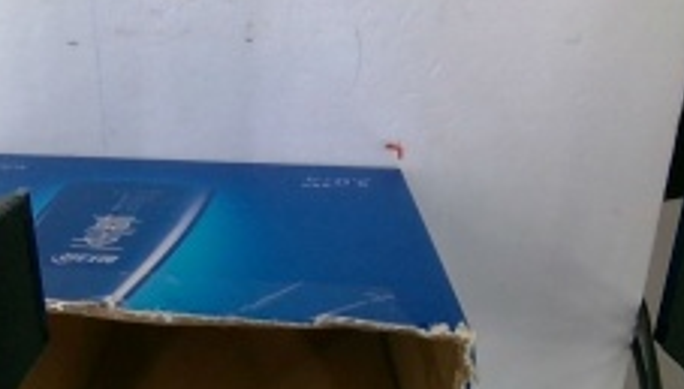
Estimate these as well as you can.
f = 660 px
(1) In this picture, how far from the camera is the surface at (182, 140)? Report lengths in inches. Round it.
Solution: 13 in
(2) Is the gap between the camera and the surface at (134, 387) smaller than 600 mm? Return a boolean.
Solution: true
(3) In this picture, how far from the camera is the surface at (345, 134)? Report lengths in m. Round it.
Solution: 0.34 m
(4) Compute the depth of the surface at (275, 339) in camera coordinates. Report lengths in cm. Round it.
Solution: 35 cm
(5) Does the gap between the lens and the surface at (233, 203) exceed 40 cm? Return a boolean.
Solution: false
